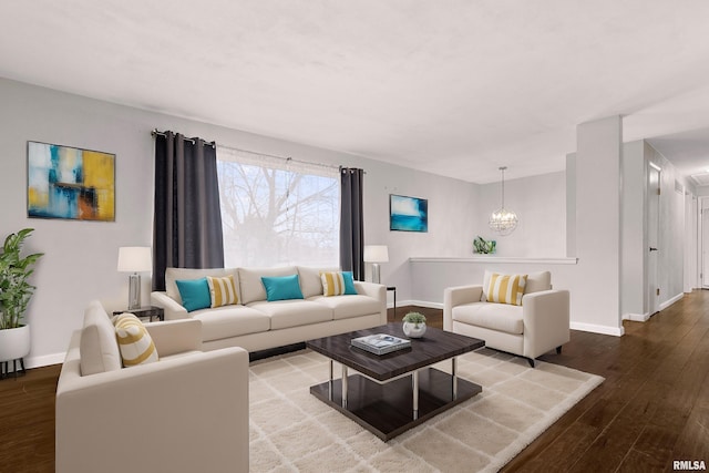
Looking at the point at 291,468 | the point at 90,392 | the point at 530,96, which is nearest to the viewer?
the point at 90,392

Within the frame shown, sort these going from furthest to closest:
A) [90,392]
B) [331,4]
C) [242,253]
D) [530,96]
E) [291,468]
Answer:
[242,253]
[530,96]
[331,4]
[291,468]
[90,392]

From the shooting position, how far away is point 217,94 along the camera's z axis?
3.48m

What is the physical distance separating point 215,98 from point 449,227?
17.8ft

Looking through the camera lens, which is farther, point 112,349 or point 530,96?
point 530,96

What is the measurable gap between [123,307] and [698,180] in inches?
431

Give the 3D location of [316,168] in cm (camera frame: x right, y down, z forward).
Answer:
(-57, -100, 523)

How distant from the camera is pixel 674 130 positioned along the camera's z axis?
454 centimetres

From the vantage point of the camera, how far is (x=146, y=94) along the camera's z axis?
345 cm

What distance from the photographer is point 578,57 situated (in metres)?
2.79

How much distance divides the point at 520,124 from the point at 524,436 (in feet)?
11.9

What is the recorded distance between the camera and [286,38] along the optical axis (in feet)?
8.35

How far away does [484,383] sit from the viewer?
8.91 feet

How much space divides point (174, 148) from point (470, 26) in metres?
3.23

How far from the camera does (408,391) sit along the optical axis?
2.47 meters

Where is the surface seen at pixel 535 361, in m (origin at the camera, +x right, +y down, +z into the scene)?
(1.65, 1.14, 3.19)

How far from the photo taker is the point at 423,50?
270 centimetres

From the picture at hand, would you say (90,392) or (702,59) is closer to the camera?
(90,392)

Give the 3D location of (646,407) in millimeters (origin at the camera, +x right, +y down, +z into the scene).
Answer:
(1943, 1136, 2340)

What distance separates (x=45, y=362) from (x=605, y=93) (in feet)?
19.5

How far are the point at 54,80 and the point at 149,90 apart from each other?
75 cm

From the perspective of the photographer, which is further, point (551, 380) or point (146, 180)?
point (146, 180)

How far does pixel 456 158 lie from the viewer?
6.10 metres
